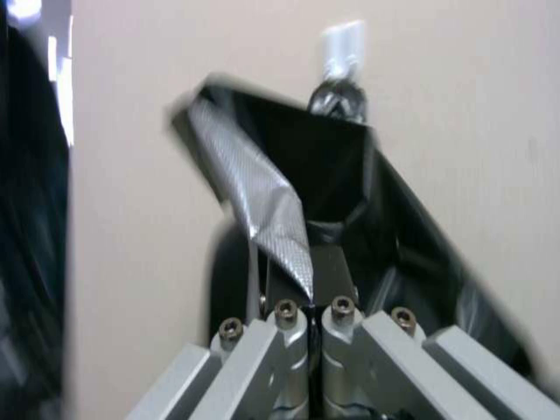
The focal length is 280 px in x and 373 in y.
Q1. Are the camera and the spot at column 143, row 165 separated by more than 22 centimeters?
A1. Yes.

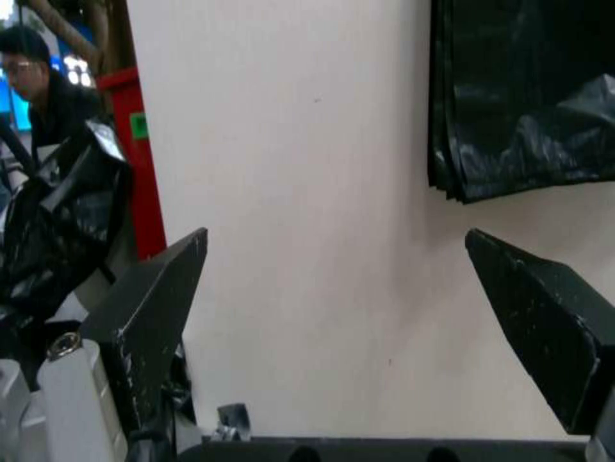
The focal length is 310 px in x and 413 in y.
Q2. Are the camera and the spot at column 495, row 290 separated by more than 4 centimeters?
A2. Yes.

